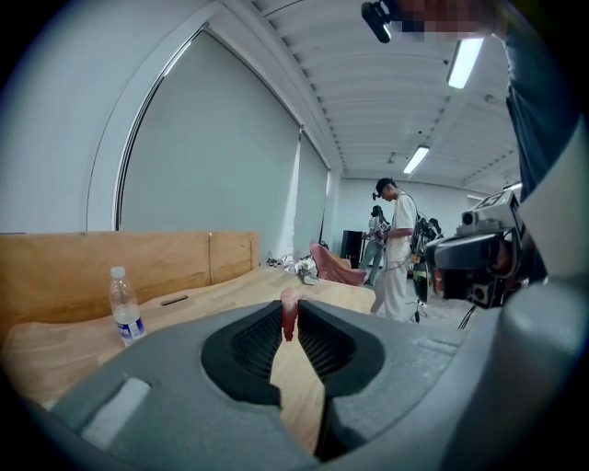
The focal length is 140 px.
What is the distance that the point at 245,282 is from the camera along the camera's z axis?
0.717 meters

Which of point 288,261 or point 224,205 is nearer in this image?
point 224,205

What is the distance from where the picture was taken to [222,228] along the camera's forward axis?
979mm

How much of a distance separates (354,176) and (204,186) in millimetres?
4358

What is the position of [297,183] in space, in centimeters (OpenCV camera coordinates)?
(6.2, -76.5, 203.1)

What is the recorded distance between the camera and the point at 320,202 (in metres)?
3.159

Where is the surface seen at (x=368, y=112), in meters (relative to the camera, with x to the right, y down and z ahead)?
(1.192, -1.933, 1.628)

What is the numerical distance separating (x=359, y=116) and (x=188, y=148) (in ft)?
8.256

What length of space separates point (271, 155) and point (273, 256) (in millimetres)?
1163

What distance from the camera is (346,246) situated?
359.6 cm

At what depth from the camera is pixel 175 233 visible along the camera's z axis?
49.3 centimetres

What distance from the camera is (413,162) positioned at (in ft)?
6.901

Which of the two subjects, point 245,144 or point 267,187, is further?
point 267,187

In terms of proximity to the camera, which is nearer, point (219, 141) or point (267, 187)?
point (219, 141)

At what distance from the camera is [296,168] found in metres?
1.921

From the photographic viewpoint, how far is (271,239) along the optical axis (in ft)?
5.296

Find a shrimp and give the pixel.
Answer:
[290, 315]

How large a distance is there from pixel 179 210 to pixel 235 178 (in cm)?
50.0
